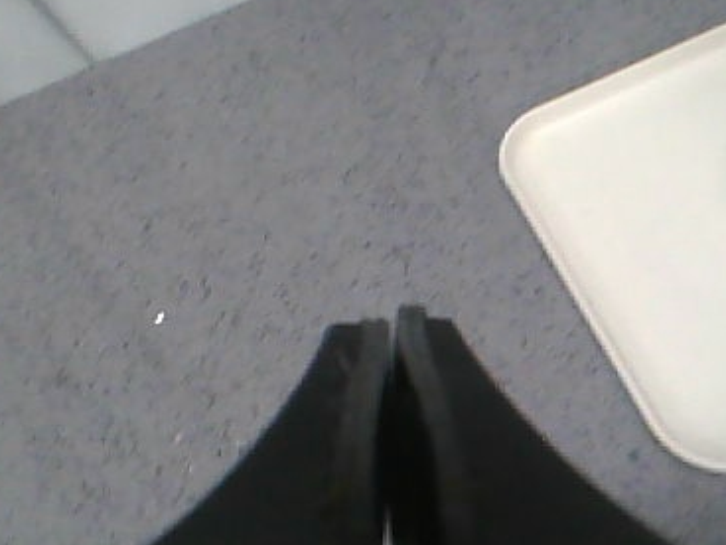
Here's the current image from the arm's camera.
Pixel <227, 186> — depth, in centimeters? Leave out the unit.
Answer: 57.6
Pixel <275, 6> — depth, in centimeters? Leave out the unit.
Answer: 64.8
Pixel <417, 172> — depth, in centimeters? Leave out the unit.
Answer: 54.3
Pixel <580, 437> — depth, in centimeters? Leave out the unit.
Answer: 44.3
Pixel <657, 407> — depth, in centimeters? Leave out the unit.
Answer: 43.5
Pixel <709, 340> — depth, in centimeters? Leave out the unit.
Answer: 44.6
